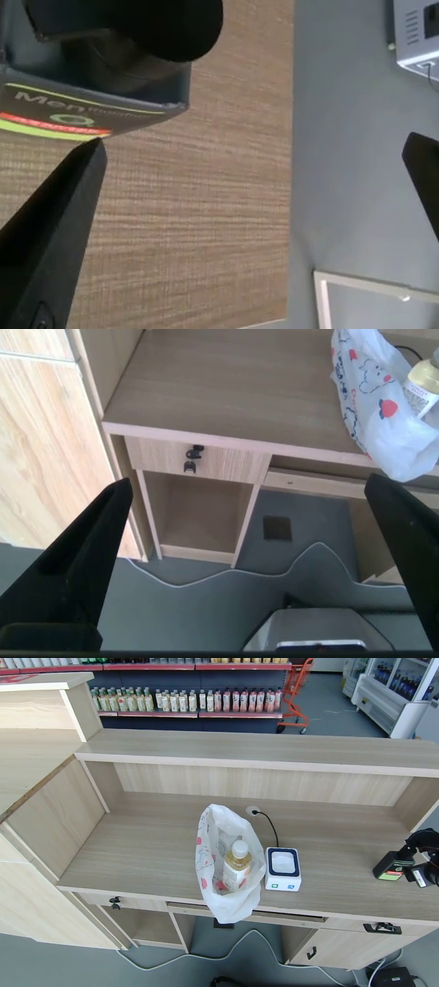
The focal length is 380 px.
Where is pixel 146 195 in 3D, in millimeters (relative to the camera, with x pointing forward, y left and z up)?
(227, 43, -18)

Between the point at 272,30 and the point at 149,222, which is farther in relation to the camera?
the point at 272,30

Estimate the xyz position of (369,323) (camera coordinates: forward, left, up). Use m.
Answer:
(1.582, -0.634, -0.673)

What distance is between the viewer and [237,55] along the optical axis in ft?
0.913

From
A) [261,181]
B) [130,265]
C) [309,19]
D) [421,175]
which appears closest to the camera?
[421,175]

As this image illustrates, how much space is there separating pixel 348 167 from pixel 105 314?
1490 mm

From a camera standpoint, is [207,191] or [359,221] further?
[359,221]

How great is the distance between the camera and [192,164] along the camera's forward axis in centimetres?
24.8

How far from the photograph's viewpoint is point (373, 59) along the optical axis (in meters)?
1.756

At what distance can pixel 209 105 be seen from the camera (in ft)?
0.853

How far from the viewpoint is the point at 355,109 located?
1.633 meters

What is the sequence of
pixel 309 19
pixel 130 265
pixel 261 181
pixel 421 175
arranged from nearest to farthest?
pixel 421 175 → pixel 130 265 → pixel 261 181 → pixel 309 19

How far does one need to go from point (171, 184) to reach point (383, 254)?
66.34 inches

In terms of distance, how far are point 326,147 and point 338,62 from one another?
381 millimetres

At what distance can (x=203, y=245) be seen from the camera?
9.85 inches

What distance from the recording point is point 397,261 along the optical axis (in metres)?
1.752

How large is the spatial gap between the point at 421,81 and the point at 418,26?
1.466 ft

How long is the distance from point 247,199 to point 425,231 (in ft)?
6.609

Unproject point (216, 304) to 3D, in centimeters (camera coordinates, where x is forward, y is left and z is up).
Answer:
(25.3, 0.2, -9.4)

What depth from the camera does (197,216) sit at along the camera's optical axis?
0.817 feet

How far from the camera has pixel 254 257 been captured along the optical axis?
10.86 inches

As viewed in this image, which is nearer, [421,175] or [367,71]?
[421,175]

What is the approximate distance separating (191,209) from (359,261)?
149.8 centimetres
